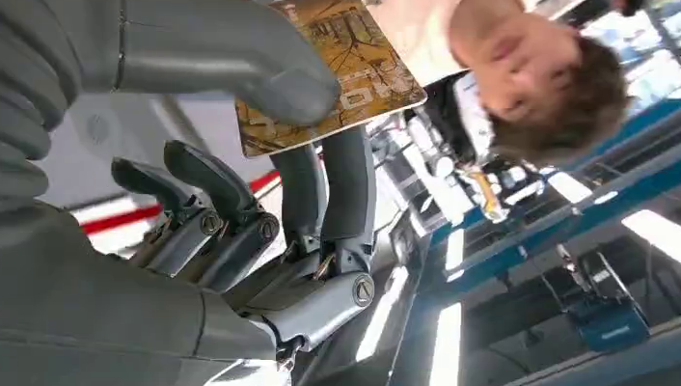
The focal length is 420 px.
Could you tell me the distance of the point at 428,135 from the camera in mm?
1877

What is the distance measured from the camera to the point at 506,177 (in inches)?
77.40

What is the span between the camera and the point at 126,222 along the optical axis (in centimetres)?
134.4

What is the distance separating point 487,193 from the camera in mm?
1969

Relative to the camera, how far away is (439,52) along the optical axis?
2.539 ft

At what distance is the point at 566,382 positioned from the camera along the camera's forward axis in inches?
81.37

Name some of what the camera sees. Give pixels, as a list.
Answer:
- card [334, 67]
